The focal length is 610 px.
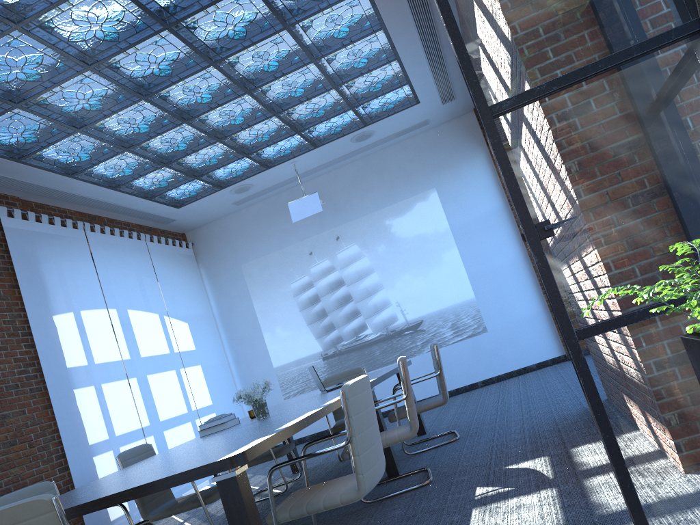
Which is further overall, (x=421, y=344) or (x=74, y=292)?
(x=421, y=344)

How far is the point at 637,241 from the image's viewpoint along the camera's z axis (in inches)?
79.4

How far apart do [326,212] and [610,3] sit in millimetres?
7864

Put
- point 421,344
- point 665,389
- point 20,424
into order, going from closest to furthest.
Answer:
point 665,389, point 20,424, point 421,344

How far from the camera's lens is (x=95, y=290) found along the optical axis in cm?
751

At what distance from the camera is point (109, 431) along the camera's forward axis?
687cm

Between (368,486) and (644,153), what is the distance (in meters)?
2.01

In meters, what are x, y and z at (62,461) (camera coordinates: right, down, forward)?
(-2.94, 1.78, 6.19)

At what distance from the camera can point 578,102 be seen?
2.08 metres

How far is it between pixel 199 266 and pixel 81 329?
350cm

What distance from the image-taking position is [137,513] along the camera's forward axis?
6.83 metres

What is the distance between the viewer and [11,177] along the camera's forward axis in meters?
6.42

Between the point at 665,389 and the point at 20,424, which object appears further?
the point at 20,424

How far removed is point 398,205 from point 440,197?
669mm

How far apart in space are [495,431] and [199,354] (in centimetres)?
531

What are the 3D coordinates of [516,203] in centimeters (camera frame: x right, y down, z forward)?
(57, -29, 209)

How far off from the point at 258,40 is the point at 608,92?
4.13 metres

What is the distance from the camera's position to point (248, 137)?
7.48 meters

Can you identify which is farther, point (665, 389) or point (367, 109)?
point (367, 109)

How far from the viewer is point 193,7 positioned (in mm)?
4747

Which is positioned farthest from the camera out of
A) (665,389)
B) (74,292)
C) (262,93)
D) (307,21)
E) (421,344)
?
(421,344)

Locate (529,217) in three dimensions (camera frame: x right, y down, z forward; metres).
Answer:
(0.61, -0.24, 2.07)

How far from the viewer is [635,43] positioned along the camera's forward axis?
6.68 ft
